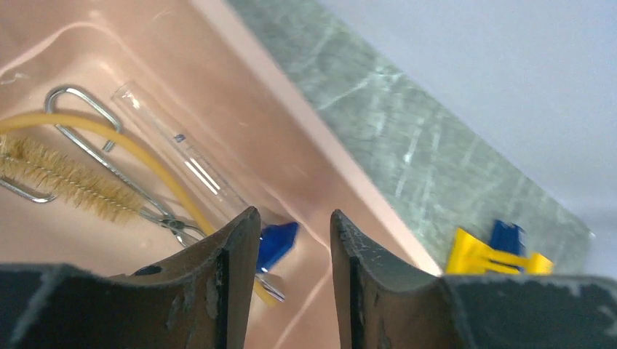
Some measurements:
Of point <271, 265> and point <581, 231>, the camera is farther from point <581, 231>.
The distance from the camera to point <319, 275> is two hundred eighty-five millimetres.
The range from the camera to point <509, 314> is thirty-one millimetres.
